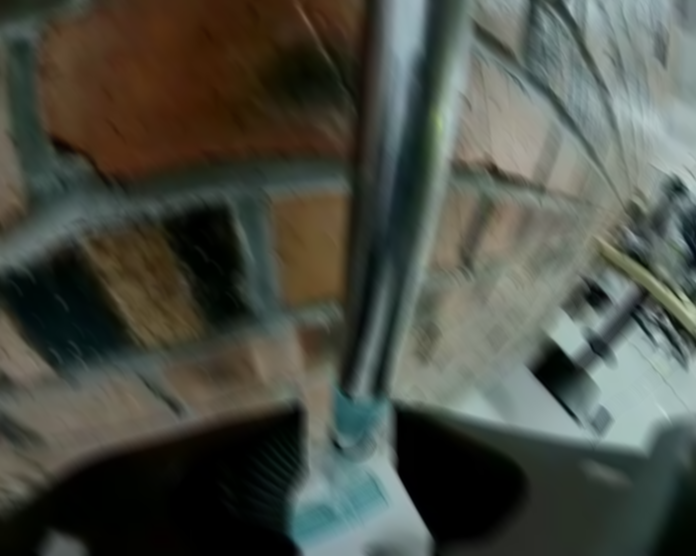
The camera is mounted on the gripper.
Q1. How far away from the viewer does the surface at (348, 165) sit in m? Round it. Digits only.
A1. 0.07

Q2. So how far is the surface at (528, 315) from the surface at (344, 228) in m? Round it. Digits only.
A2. 0.57

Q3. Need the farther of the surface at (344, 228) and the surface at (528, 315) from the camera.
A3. surface at (528, 315)

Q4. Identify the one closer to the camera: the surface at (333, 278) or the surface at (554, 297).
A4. surface at (333, 278)

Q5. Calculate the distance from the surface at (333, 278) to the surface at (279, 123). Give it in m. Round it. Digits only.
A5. 0.06

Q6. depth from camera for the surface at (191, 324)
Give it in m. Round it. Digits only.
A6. 0.08

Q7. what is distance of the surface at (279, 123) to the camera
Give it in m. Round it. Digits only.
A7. 0.06

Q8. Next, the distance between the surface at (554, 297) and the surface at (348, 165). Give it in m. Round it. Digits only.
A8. 0.82

